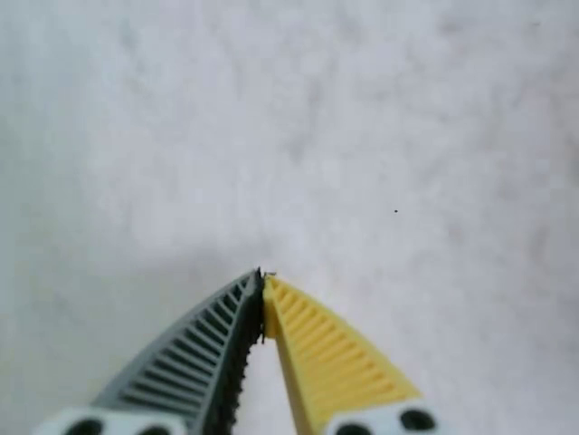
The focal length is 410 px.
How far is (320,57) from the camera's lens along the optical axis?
6.08 inches

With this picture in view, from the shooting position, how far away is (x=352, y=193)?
147 mm

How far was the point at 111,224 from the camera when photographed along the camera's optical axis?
14.6cm

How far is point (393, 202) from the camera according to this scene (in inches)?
5.75

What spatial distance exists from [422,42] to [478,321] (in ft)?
0.339

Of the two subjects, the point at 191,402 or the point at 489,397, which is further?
the point at 489,397

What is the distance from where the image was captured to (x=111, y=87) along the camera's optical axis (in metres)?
0.153

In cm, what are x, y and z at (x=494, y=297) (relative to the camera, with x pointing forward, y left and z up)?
(14.1, -7.0, -2.8)

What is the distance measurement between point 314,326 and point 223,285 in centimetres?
4.8

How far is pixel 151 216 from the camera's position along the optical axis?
14.6cm

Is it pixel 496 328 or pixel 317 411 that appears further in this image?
pixel 496 328

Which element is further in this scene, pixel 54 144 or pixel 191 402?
pixel 54 144

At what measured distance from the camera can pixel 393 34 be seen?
0.510 ft

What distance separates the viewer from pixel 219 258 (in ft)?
0.471

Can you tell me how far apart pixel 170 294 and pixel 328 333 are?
65 millimetres

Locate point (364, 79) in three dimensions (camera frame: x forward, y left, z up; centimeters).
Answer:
(15.3, -2.8, 5.1)

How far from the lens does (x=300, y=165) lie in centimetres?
14.8

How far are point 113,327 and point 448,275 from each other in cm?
11.6

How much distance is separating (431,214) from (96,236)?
4.69 inches

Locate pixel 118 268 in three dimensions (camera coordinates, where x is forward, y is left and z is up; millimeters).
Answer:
(143, 60, -18)

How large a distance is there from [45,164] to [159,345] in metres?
0.094
